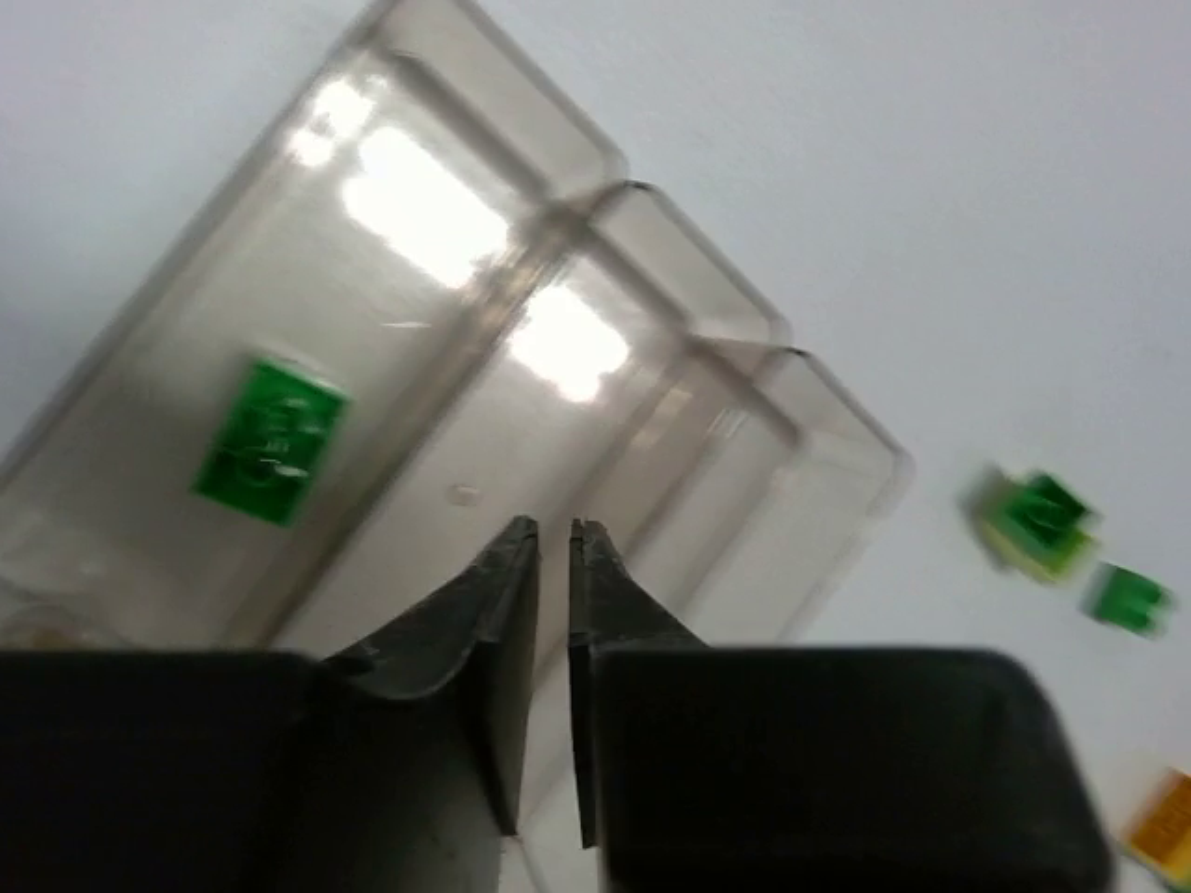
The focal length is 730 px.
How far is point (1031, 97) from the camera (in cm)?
33.9
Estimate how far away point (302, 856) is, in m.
0.034
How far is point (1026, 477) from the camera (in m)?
0.387
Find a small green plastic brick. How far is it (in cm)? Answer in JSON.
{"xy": [272, 441], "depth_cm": 22.7}
